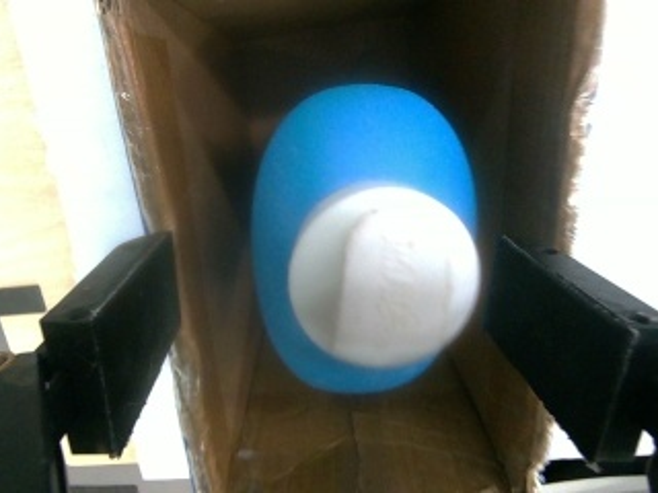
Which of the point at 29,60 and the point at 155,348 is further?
the point at 29,60

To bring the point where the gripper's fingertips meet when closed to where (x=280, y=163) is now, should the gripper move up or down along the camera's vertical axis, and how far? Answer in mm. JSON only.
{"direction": "up", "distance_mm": 26}

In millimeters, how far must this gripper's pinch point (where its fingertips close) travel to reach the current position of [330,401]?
78

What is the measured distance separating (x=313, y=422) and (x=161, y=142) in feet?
0.371

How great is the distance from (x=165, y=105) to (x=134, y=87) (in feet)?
0.053

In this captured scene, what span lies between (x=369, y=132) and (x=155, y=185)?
0.156 feet

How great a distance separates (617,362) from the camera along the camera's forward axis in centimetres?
6.9

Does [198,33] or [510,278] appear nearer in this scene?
[510,278]

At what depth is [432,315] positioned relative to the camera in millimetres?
77

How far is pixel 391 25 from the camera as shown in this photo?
0.235 meters

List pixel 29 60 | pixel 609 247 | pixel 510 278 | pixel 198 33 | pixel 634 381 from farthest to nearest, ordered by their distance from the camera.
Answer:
pixel 609 247
pixel 29 60
pixel 198 33
pixel 510 278
pixel 634 381

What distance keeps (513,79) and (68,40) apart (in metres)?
0.240

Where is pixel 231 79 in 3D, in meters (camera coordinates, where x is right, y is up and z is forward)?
(-0.045, 0.077, 0.202)

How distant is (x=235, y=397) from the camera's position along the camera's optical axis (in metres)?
0.158

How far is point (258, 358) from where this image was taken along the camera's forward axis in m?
0.195

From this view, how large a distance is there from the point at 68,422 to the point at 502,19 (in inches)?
5.42

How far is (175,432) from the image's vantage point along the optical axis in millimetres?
314

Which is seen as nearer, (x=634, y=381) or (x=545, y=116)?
(x=634, y=381)

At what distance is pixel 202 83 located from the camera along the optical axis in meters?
0.150

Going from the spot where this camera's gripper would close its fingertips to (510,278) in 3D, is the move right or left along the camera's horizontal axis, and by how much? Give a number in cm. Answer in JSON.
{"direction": "right", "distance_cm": 3.7}

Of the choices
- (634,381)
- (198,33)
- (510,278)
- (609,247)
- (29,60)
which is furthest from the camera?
(609,247)

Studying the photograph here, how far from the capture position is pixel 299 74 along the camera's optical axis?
0.242m

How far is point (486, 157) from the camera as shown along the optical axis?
0.460 ft

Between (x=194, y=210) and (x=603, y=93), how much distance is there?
236 mm

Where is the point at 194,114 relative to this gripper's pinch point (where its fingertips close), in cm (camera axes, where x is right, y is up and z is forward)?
(-4.1, 4.9, 2.1)

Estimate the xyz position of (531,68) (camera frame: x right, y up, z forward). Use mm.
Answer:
(48, 43, 112)

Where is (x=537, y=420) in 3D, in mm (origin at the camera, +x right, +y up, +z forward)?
(46, -38, 103)
